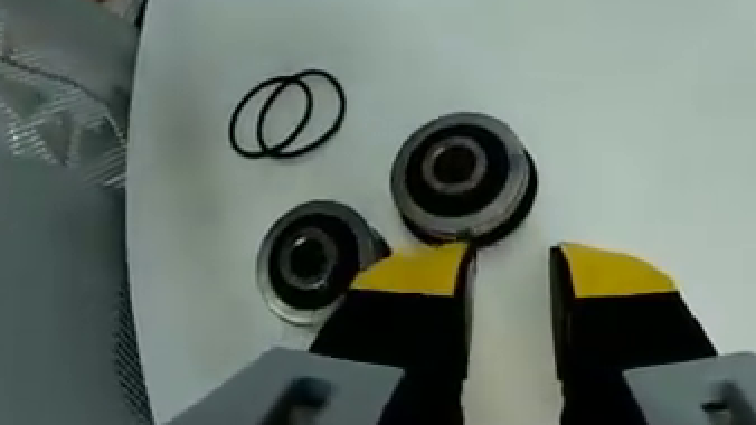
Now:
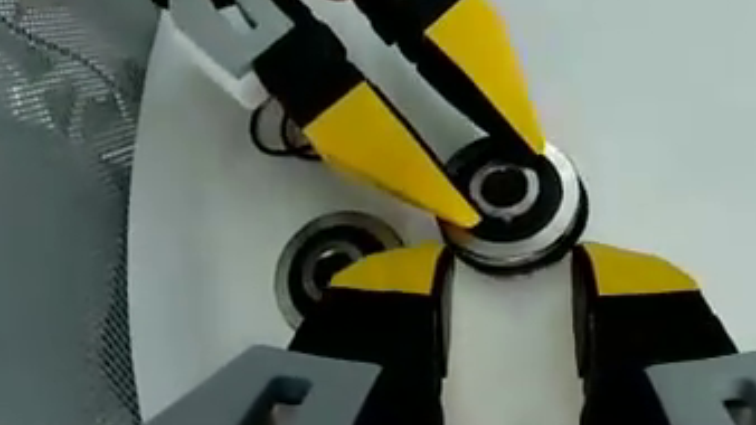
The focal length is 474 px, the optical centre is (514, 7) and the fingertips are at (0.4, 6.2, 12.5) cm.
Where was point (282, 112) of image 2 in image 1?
[257, 115]
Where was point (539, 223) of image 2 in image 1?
[487, 197]
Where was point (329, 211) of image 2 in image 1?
[302, 202]
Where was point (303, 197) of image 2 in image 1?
[279, 194]
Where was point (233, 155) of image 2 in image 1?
[215, 159]
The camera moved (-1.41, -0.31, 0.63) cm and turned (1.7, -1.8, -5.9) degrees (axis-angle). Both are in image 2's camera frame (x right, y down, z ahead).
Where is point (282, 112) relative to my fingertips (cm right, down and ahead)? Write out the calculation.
Match in image 1: (257, 115)
Lens distortion: too large to triangulate
Depth by eye ≈ 17.6 cm
Right of the camera ≈ -9.6 cm
Down from the camera ≈ 4.4 cm
Offset = (right, down, depth) - fingertips = (-9.6, 4.4, 17.6) - (0.4, 6.2, 12.5) = (-10.0, -1.8, 5.1) cm
Would the fingertips close on that exact spot? no
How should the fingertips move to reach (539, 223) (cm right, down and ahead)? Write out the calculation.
Match in image 1: (487, 197)
Lens distortion: too large to triangulate
Depth by eye ≈ 11.7 cm
Right of the camera ≈ 0.7 cm
Down from the camera ≈ 5.7 cm
Offset = (right, down, depth) - fingertips = (0.7, 5.7, 11.7) - (0.4, 6.2, 12.5) = (0.3, -0.5, -0.8) cm
Would the fingertips close on that exact spot? yes
